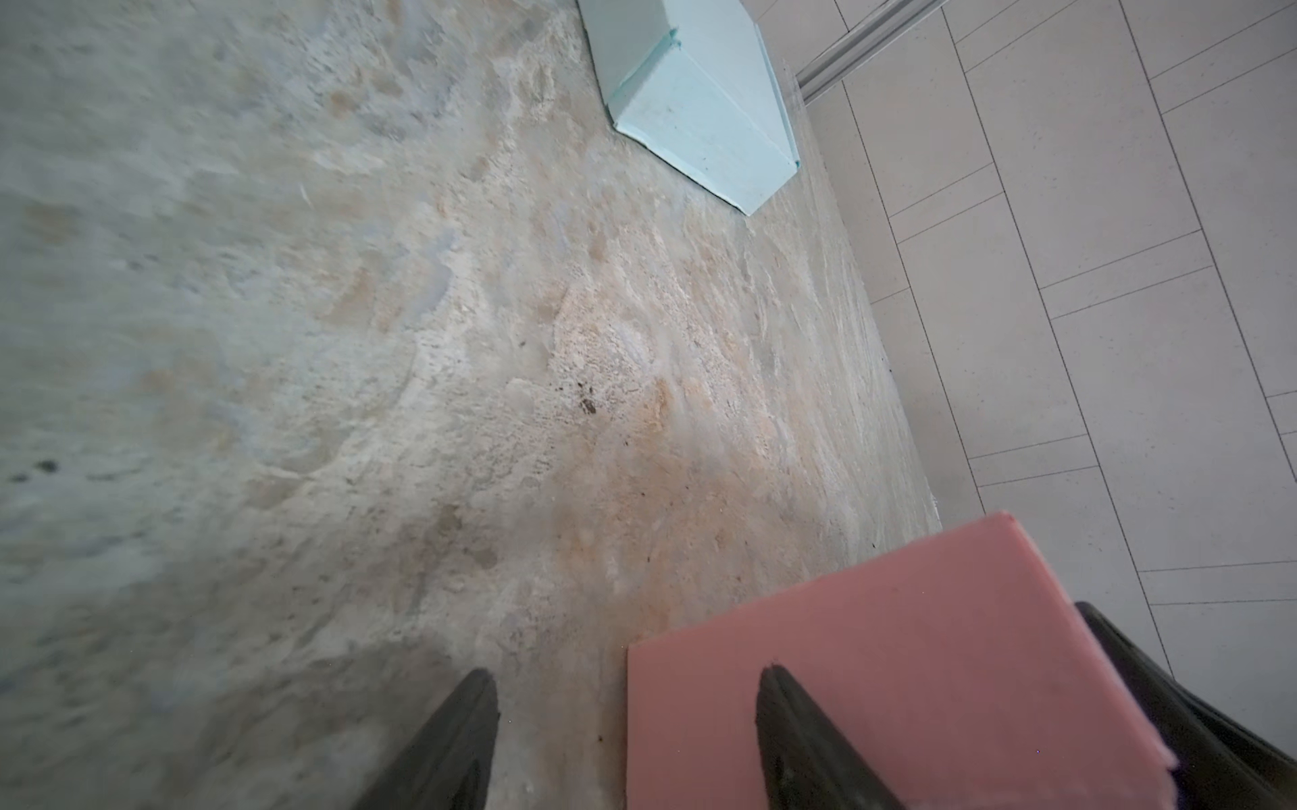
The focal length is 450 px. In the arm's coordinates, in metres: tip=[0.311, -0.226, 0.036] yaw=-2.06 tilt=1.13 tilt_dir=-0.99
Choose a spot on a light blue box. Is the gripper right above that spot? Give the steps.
Light blue box: at (681, 63)
Spot straight below the gripper: (533, 690)
Gap right in the image: about 0.021 m
Gap up in the image: about 0.225 m
Image right, in the arm's axes = (cos(yaw), sin(yaw)) = (cos(-2.06), sin(-2.06)) = (-0.470, -0.883)
Image up, in the arm's axes = (-sin(yaw), cos(yaw)) = (0.883, -0.470)
Move = gap right * image right + gap up * image up = 0.021 * (-0.470, -0.883) + 0.225 * (0.883, -0.470) = (0.189, -0.124) m
New position = tip + move = (0.311, -0.226) + (0.189, -0.124) = (0.500, -0.350) m
Distance to move = sqrt(0.189^2 + (-0.124)^2) = 0.226 m
Lined up (within 0.02 m)? 0.226 >= 0.02, so no
